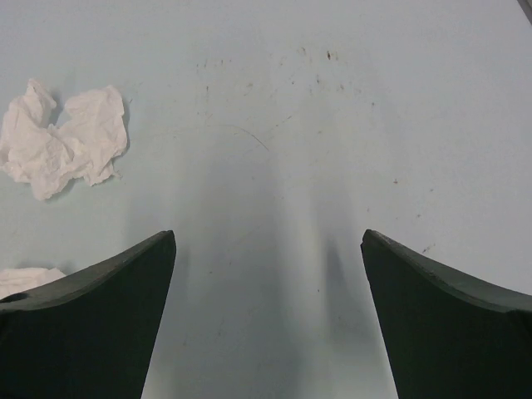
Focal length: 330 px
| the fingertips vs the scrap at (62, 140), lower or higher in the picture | lower |
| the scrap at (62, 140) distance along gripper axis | 4.3 inches |
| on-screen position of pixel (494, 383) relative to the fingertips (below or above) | below |
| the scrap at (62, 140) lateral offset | 6.2 inches left |
